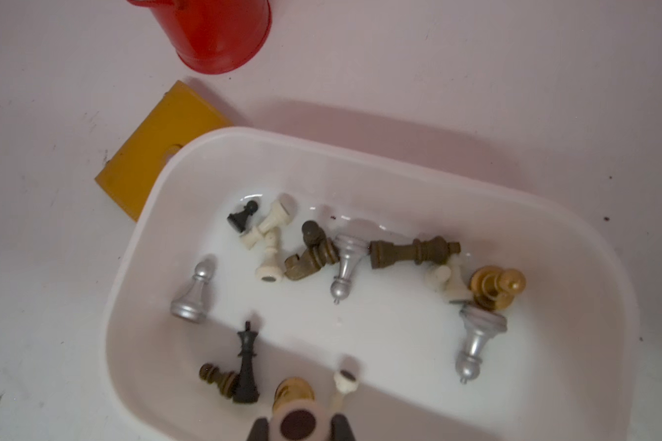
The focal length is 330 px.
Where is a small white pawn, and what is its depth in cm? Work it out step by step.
Position in the image: (269, 272)
Opposite edges: (269, 230), (269, 282)
Size in pixels = 282 − 230 = 52 px
Actual size ≈ 3.5 cm
Depth = focal length × actual size ÷ size in pixels = 330 × 3.5 ÷ 52 = 22.2 cm
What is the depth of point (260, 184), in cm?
24.3
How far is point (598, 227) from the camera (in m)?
0.210
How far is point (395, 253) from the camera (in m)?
0.215
